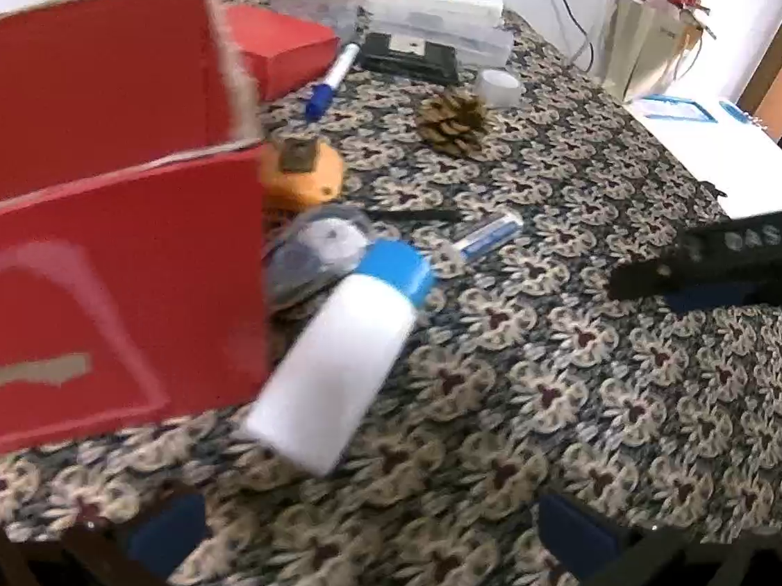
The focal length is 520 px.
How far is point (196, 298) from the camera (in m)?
0.161
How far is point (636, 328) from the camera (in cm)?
28.6
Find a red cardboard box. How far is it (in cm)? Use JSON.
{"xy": [77, 285], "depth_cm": 13.0}
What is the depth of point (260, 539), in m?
0.193
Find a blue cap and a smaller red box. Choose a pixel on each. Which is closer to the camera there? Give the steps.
Blue cap: pixel (394, 263), depth: about 25.0 cm
Smaller red box: pixel (285, 50), depth: about 32.9 cm
Compare the depths: 25.0 < 32.9
Closer to the camera: blue cap
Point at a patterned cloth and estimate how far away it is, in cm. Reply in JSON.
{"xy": [525, 382], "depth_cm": 25.2}
